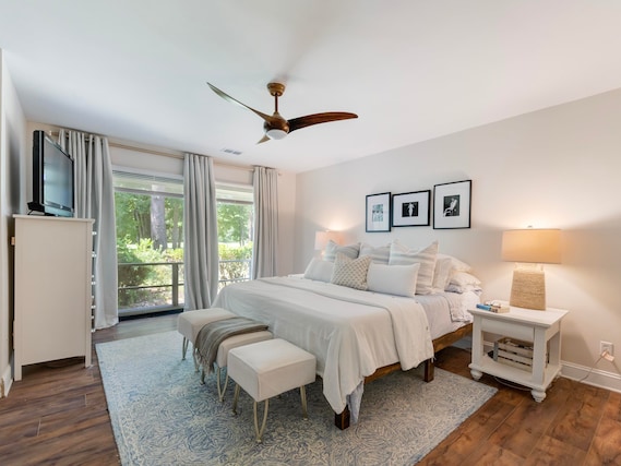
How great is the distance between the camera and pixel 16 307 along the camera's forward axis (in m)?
2.60

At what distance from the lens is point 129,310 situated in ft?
15.1

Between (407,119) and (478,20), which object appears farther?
(407,119)

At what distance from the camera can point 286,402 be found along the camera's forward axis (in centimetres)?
232

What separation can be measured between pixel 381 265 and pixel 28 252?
317 centimetres

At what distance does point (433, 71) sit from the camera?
2401 millimetres

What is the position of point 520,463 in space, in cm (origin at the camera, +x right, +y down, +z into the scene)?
(118, 129, 175)

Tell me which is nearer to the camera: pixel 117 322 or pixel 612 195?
pixel 612 195

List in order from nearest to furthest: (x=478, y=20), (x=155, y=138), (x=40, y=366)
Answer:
(x=478, y=20) < (x=40, y=366) < (x=155, y=138)

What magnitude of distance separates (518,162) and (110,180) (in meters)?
4.89

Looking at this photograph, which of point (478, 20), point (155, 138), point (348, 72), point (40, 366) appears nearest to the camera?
point (478, 20)

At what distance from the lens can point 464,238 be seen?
11.8ft

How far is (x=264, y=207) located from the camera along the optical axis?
18.6 feet

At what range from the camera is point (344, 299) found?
8.93 feet

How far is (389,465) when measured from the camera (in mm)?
1720

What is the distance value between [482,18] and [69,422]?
3.63m

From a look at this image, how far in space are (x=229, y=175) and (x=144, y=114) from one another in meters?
2.13

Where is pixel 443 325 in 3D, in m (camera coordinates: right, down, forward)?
(1.21, 0.84, 2.84)

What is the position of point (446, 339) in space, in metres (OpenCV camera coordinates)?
(1.28, 1.00, 2.92)

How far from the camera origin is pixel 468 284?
10.7 ft

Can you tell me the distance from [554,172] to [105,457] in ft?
13.3

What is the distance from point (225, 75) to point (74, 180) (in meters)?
2.69
